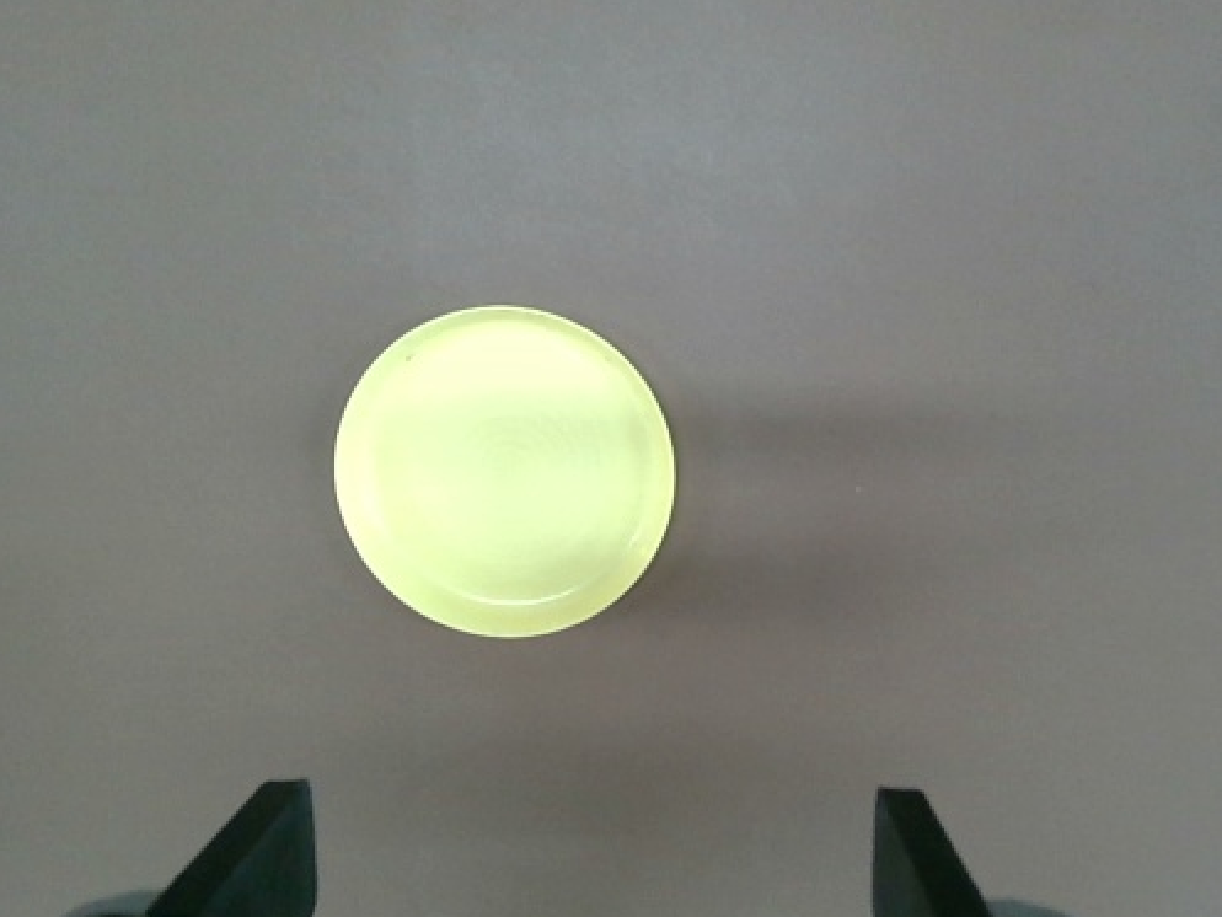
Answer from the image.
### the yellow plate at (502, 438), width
about 18.5 cm

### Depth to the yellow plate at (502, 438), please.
about 53.0 cm

